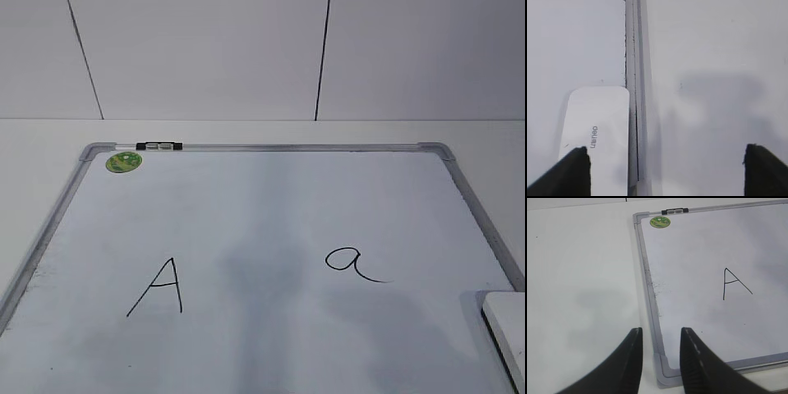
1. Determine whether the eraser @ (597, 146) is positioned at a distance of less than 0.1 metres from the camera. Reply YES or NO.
NO
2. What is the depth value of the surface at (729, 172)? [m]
The surface at (729, 172) appears at a camera distance of 0.319 metres.
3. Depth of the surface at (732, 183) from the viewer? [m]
The estimated depth of the surface at (732, 183) from the camera is 0.313 metres.
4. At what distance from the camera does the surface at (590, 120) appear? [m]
In camera coordinates, the surface at (590, 120) has a depth of 0.311 metres.
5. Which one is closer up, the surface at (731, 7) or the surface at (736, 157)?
Checking the surface at (731, 7) against the surface at (736, 157), the one with less depth is the surface at (736, 157).
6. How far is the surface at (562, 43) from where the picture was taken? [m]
The surface at (562, 43) has a depth from the camera of 0.419 metres.
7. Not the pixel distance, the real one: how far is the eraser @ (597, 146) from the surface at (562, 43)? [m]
Taking depth into account, the eraser @ (597, 146) and the surface at (562, 43) are 0.184 metres apart.
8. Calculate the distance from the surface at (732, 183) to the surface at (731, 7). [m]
The distance separating the surface at (732, 183) and the surface at (731, 7) is roughly 0.264 metres.
